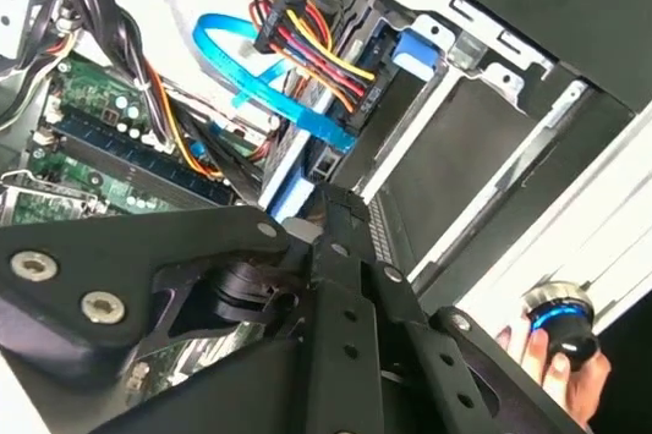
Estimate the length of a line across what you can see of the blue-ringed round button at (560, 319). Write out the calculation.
True size ≈ 7.5 cm
Opposite edges: (553, 281), (570, 363)
Size in the image = √((570 - 553)² + (363 - 281)²) = 84 px
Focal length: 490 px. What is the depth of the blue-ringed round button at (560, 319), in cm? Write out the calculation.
Depth = focal length × true size / size in the image = 490 × 7.5 / 84 = 43.8 cm
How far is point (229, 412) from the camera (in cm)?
6.8
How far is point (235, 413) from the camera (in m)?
0.07
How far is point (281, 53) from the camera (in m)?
0.20
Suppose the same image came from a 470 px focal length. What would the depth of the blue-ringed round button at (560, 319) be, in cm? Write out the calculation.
Depth = focal length × true size / size in the image = 470 × 7.5 / 84 = 42.0 cm
